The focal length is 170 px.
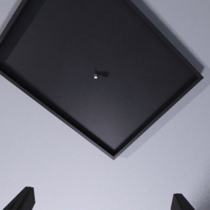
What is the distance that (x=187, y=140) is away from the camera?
0.362 metres

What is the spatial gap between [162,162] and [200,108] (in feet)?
0.470

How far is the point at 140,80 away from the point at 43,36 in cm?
19.1

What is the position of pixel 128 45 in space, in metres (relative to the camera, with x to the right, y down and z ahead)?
(0.040, -0.105, 0.298)

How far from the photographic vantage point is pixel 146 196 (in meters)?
0.417

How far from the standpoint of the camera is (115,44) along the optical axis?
11.74 inches

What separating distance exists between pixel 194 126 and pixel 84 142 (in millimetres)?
232

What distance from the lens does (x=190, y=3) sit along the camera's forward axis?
0.277m

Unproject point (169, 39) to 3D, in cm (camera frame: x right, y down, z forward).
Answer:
(11.2, -11.4, 29.6)

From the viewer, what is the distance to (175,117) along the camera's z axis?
1.132 feet

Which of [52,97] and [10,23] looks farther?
[52,97]

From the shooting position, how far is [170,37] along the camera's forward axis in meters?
0.295

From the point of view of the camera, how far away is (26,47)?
0.304 metres

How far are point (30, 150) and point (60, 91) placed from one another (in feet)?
0.520

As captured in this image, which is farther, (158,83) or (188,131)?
(188,131)

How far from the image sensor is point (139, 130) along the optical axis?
0.348 meters

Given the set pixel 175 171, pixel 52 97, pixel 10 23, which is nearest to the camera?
pixel 10 23
